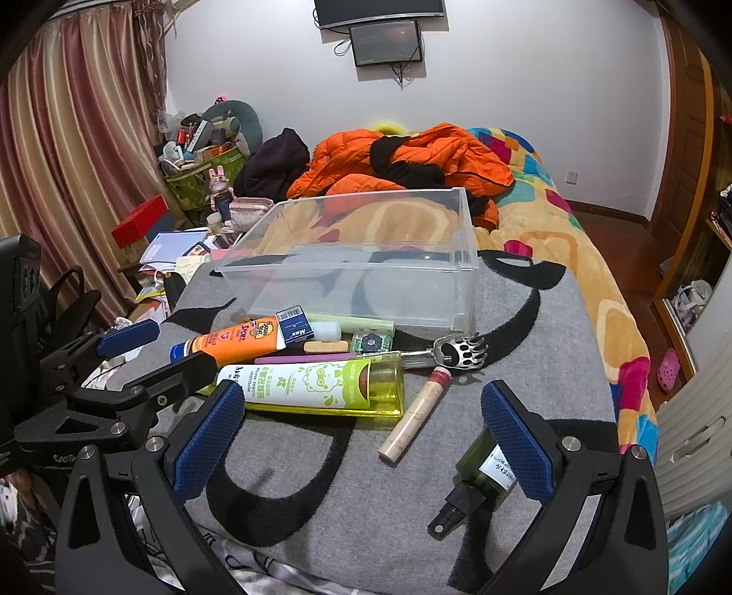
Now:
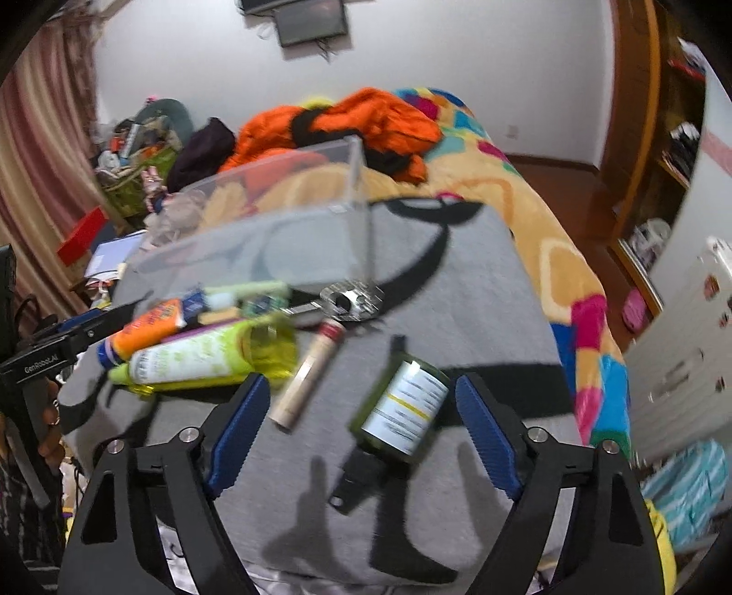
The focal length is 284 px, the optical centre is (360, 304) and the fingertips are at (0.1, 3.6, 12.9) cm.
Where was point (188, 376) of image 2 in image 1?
[292, 403]
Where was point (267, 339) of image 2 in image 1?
[386, 379]
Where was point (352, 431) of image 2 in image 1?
[460, 469]
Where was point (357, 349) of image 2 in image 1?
[458, 396]
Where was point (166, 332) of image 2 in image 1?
[262, 352]
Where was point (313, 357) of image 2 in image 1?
[422, 399]
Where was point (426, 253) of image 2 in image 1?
[518, 312]
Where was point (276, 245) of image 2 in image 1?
[377, 283]
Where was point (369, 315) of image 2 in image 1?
[473, 366]
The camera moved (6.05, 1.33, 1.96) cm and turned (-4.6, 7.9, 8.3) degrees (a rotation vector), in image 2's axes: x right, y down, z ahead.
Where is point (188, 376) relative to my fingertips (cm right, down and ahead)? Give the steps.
Same point in image 1: (292, 403)
Lens distortion: too large to triangulate
Estimated depth ~ 18.0 cm
Right of the camera ~ -12.9 cm
Down from the camera ~ 5.5 cm
From the fingertips = (right, down, depth) - fingertips = (-12.9, 5.5, 18.0) - (0.1, 3.6, 12.9) = (-13.0, 1.9, 5.1) cm
Between the fingers? no
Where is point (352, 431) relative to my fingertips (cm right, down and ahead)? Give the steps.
Same point in image 1: (460, 469)
Lens distortion: too large to triangulate
Estimated depth ~ 14.0 cm
Right of the camera ~ -0.4 cm
Down from the camera ~ 6.8 cm
From the fingertips = (right, down, depth) - fingertips = (-0.4, 6.8, 14.0) - (0.1, 3.6, 12.9) = (-0.5, 3.2, 1.1) cm
Between the fingers? no
